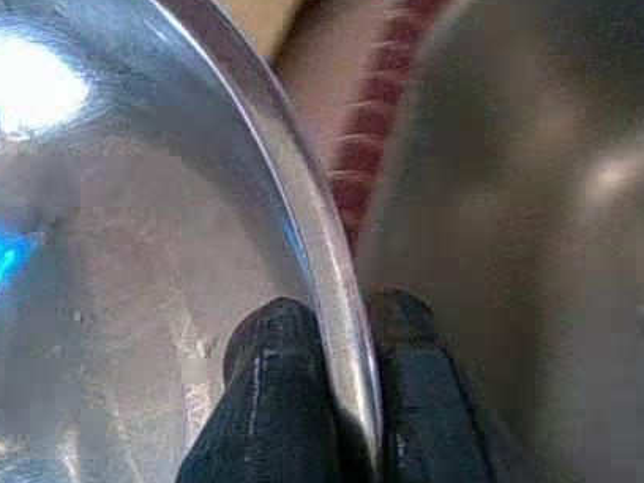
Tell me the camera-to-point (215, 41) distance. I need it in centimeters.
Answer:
approximately 8.8 centimetres
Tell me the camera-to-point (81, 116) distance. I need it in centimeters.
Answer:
approximately 14.1 centimetres
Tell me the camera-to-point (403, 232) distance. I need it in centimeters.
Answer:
approximately 23.5 centimetres
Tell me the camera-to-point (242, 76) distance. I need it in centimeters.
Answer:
approximately 8.5 centimetres
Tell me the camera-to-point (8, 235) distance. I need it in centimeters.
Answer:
approximately 15.9 centimetres
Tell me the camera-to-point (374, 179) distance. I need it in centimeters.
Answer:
approximately 23.5 centimetres
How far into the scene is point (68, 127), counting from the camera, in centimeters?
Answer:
approximately 14.4 centimetres
